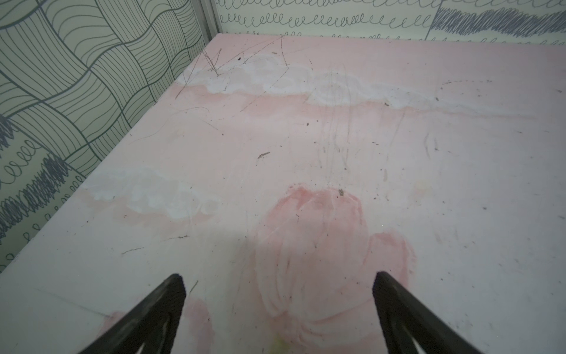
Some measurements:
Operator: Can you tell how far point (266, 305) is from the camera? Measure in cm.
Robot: Its depth is about 13.1 centimetres.
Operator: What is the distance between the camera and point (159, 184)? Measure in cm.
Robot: Estimated at 19.3 centimetres.
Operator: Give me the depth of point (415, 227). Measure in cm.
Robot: Depth: 15.1 centimetres.
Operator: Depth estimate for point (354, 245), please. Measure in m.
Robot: Looks like 0.147 metres.
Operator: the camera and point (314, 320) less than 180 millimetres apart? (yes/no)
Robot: yes
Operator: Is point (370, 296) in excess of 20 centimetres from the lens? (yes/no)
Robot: no
